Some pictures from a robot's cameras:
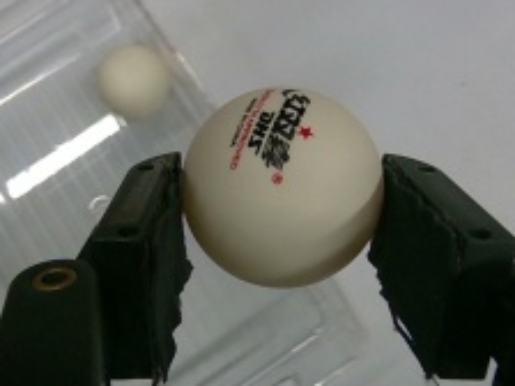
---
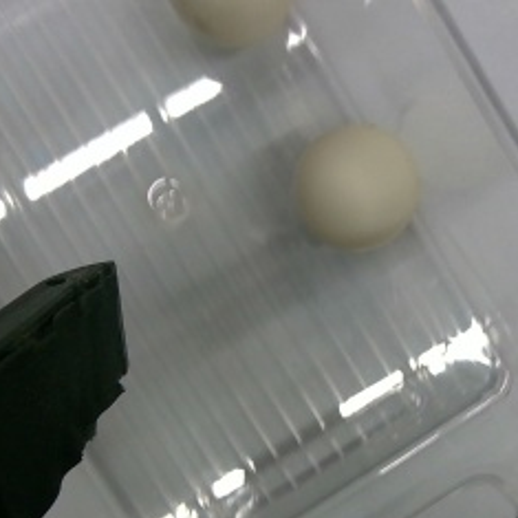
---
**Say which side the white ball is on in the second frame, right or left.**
right

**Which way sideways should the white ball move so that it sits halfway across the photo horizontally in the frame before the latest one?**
right

